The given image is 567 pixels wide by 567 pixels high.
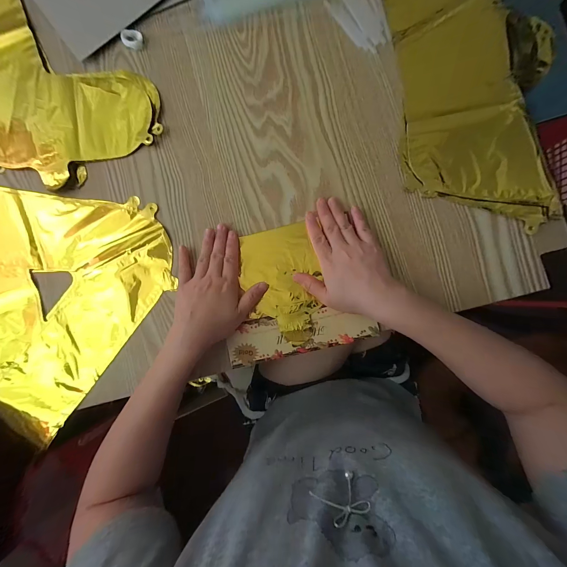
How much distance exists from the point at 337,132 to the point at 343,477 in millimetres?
388

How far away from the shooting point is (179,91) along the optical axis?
13.97 inches

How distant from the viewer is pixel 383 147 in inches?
13.33

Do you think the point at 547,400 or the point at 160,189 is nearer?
the point at 547,400

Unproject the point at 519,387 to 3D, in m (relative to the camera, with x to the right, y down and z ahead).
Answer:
(0.253, 0.111, 0.279)

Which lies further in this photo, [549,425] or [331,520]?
[549,425]

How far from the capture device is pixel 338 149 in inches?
13.47

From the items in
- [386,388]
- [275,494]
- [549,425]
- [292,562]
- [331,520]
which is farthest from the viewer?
[386,388]

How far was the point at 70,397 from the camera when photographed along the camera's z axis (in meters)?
0.34

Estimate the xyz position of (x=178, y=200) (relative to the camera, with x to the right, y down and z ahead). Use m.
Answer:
(-0.141, -0.112, 0.351)

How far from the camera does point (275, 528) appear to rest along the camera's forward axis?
0.20 metres

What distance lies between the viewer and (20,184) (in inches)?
14.22

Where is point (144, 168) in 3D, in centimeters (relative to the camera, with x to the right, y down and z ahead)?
(-18.9, -15.7, 35.5)

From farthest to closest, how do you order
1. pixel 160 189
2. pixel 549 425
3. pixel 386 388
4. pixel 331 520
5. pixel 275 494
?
pixel 386 388, pixel 160 189, pixel 549 425, pixel 275 494, pixel 331 520

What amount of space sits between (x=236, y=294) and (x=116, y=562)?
25.0cm

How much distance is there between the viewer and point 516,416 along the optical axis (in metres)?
0.28

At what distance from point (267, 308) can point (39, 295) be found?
1.021 ft

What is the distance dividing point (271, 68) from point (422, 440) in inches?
19.15

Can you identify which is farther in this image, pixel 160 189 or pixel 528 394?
pixel 160 189

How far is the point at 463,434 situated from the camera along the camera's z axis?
0.67 m

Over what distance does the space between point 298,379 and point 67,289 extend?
0.35 m

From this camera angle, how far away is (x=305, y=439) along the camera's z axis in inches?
11.47

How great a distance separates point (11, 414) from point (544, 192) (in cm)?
73.7
